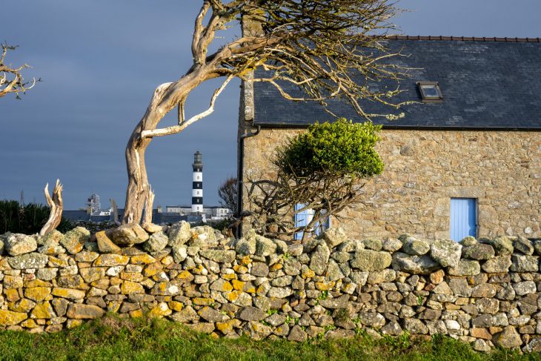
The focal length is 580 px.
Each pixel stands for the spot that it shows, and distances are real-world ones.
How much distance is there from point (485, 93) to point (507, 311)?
1034cm

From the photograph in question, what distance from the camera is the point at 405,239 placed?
8.20 meters

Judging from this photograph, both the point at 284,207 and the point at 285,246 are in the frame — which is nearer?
the point at 285,246

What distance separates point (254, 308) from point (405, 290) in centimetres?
208

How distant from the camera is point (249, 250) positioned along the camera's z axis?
773 cm

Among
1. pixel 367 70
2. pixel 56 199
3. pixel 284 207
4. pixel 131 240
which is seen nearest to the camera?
pixel 131 240

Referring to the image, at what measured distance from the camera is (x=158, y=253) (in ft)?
25.4

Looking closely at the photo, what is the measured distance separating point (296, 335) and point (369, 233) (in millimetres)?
7313

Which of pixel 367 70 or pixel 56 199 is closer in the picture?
pixel 56 199

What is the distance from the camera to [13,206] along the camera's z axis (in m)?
14.9

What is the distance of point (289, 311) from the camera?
7852 millimetres

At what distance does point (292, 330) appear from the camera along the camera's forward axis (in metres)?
7.78

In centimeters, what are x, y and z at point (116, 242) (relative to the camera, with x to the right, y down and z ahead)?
(-204, 82, 773)

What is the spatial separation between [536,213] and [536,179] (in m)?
0.88

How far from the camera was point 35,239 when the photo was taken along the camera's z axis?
779 cm

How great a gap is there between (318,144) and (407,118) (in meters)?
5.05

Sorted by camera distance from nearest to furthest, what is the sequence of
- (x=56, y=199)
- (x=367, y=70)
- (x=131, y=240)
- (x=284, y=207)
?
(x=131, y=240) → (x=56, y=199) → (x=367, y=70) → (x=284, y=207)

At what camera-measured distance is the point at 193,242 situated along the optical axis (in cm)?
784

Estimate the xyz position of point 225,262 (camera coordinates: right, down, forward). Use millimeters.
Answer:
(-597, 1094, 7766)

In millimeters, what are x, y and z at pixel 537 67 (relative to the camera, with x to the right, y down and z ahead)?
(8489, -3603, 18547)

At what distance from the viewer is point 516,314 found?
26.8 feet

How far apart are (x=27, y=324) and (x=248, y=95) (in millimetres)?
9094

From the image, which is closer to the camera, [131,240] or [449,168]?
[131,240]
